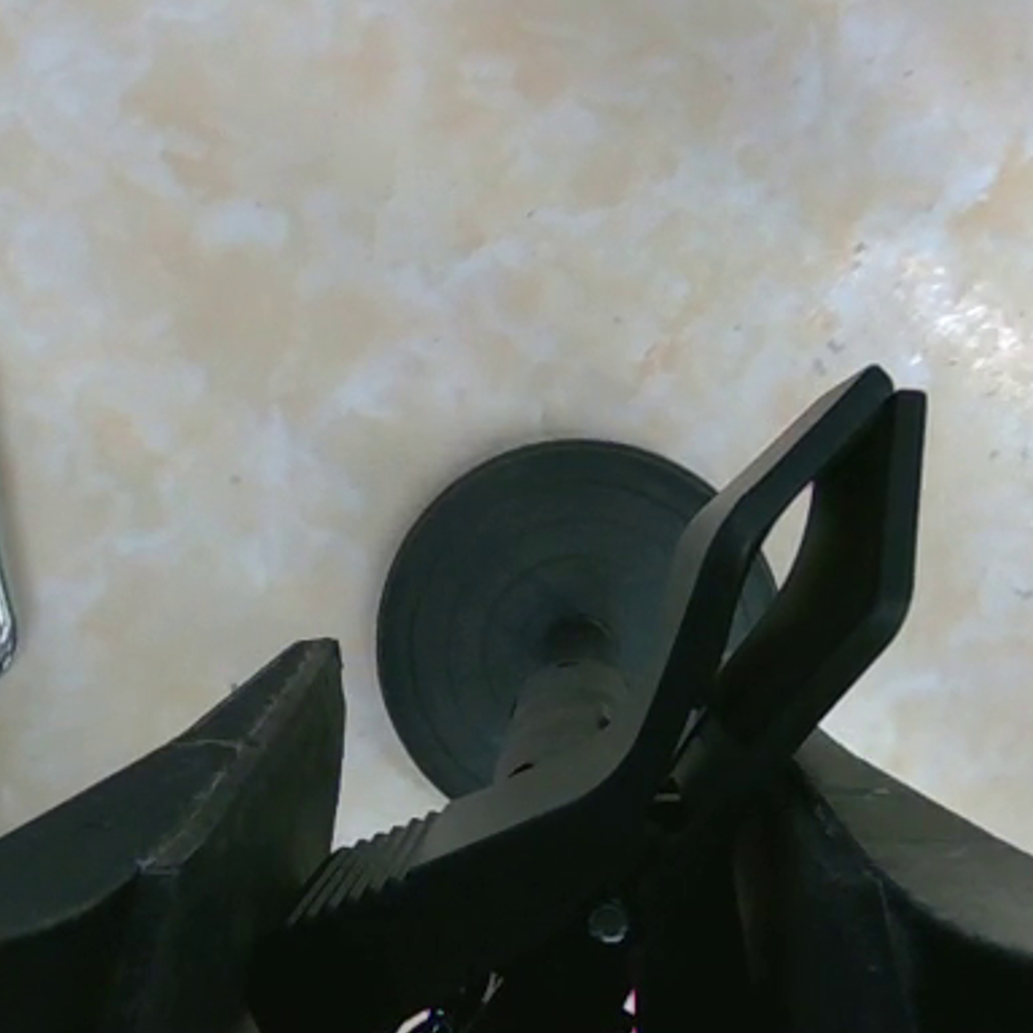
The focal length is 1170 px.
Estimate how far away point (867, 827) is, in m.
0.09
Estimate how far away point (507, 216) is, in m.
0.33
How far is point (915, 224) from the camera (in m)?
0.32
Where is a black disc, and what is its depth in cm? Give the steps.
Location: (536, 552)
Edge pixels: (383, 691), (701, 479)
Apparent span = sqrt((701 - 383)**2 + (691 - 479)**2) = 382 px
Real span ~ 10.1 cm
Depth = focal length * real span / apparent span = 1170 * 10.1 / 382 = 30.9 cm
